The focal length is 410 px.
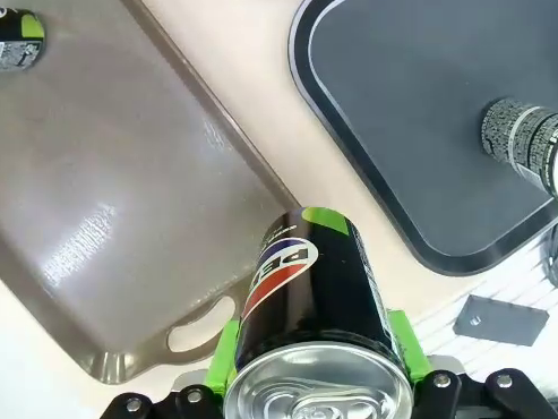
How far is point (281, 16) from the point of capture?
27.4 centimetres

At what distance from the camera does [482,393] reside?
0.09 meters

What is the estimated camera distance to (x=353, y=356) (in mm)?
99

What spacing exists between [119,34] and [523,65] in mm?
317

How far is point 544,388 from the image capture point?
22.69 inches

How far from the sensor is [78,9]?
27.4 cm

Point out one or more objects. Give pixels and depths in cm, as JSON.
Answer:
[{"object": "Pepsi can", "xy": [318, 326], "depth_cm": 10.7}]

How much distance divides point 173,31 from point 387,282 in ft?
0.89

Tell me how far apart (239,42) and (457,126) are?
0.582 ft

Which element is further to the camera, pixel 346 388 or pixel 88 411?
pixel 88 411

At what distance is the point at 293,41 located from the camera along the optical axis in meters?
0.27

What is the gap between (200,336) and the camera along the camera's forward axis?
36.2 centimetres

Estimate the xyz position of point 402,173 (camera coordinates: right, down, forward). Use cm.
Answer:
(9.6, -2.8, 31.0)

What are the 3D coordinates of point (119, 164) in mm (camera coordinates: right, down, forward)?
(-131, -37, 319)

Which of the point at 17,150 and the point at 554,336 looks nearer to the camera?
the point at 17,150

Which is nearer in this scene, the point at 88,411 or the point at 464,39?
the point at 464,39

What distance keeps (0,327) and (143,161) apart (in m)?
0.30

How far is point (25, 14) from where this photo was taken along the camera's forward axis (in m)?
0.25
